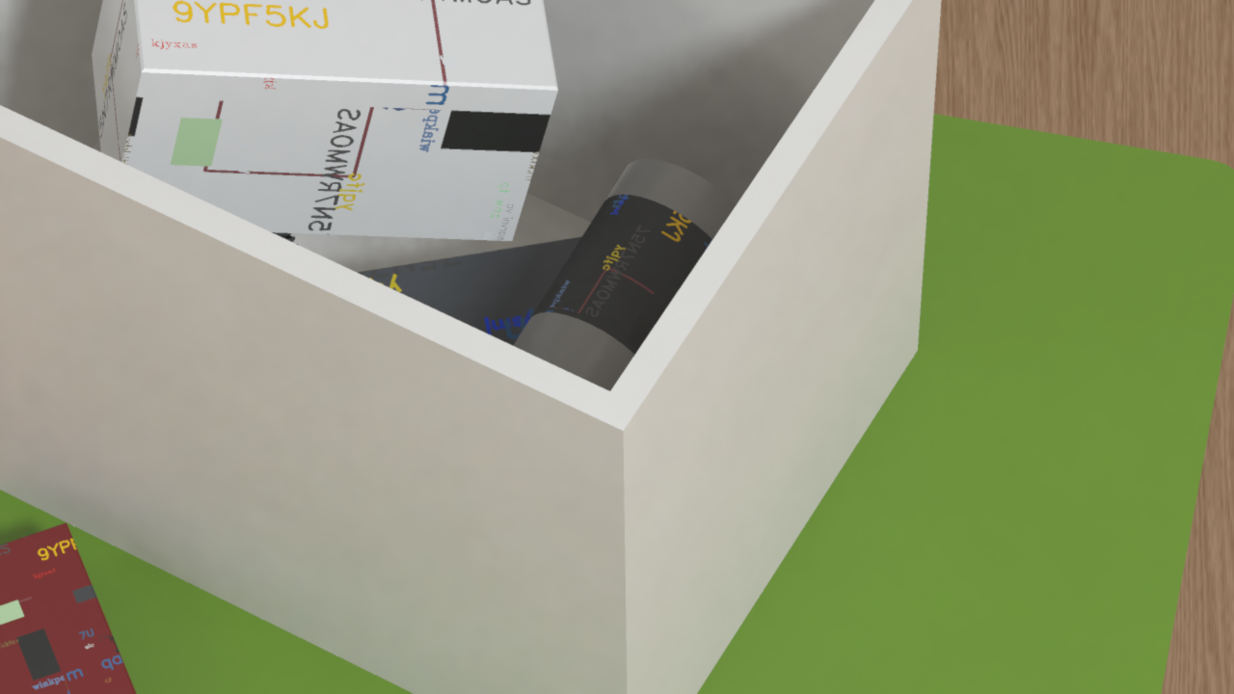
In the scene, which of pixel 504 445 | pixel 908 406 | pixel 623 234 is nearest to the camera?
pixel 504 445

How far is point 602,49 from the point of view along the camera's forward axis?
176.8 cm

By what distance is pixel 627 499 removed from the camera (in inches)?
62.34

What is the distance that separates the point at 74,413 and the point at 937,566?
0.291 m

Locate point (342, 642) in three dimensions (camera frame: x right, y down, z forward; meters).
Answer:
(-0.090, 0.097, 1.753)

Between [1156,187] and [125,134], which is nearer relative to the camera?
[125,134]

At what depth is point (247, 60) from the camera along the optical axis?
1644 mm

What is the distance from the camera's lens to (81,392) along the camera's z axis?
1713mm

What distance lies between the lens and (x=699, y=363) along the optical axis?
159.2cm

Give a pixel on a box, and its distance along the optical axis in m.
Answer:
[333,109], 1.658 m

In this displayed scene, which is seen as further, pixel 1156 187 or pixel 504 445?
pixel 1156 187

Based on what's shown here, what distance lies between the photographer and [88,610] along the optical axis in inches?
68.46

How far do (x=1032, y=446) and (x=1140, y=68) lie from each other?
124.2 centimetres

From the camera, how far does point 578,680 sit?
168.6cm

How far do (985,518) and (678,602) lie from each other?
15.0cm

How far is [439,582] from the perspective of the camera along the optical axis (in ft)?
5.526

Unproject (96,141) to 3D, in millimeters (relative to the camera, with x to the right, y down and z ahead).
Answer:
(-182, -72, 1875)

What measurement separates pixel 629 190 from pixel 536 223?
14.5 centimetres
